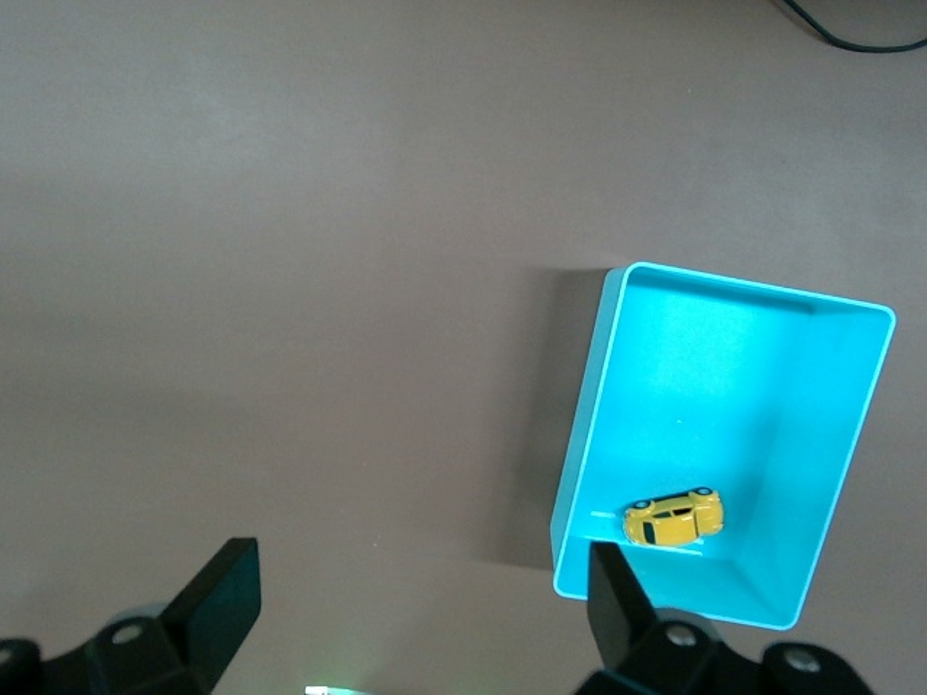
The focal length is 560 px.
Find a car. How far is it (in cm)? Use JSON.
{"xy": [674, 520], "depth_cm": 58.5}
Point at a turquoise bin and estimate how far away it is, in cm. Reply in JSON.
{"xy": [729, 384], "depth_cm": 59.1}
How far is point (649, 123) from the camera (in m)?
0.54
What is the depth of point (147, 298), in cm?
57.5
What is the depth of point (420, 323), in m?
0.58
